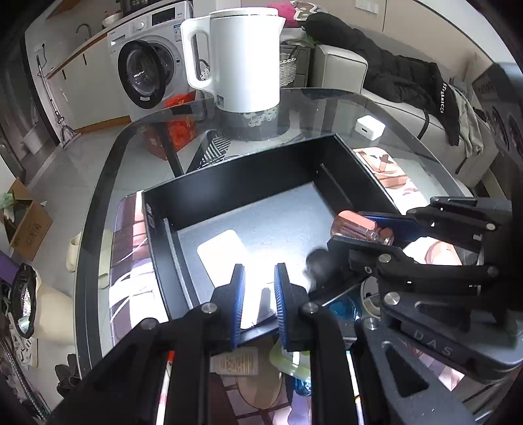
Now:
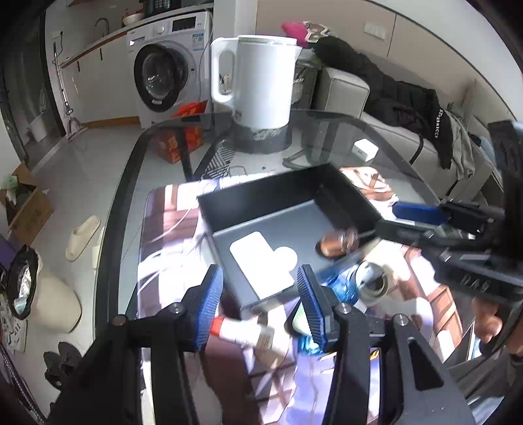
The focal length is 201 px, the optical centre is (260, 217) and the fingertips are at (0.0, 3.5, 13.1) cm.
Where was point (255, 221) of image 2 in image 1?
[233, 212]
